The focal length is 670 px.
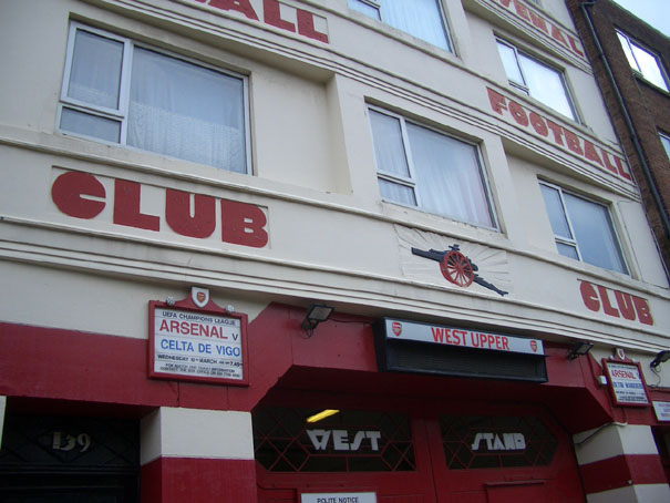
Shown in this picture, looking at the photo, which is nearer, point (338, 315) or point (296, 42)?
point (338, 315)

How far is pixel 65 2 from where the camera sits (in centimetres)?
679

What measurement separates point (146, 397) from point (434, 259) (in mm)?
3822

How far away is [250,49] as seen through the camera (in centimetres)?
789

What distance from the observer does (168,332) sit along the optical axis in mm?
5703

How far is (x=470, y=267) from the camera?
8188mm

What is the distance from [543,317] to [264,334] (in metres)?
4.00

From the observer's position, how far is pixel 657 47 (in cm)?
1669

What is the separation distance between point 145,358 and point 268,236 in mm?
1812

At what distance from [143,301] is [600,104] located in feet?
35.8

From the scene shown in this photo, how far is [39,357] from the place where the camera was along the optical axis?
507 centimetres

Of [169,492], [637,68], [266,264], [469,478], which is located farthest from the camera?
[637,68]

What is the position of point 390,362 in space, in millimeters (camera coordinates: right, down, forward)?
(569, 1144, 6840)

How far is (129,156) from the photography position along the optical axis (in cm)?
621

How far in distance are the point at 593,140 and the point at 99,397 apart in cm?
1009

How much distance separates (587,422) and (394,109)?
5.04 m

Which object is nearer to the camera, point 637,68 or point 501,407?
point 501,407

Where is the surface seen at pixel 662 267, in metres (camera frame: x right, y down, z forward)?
(5.72, 0.28, 11.62)

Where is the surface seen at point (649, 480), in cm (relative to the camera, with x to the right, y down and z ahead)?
(413, 301, 875)

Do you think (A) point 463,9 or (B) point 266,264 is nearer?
(B) point 266,264

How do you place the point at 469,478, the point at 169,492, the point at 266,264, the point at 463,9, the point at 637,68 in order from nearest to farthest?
the point at 169,492, the point at 266,264, the point at 469,478, the point at 463,9, the point at 637,68

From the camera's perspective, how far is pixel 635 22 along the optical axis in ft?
53.4

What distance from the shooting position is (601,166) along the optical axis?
11820mm
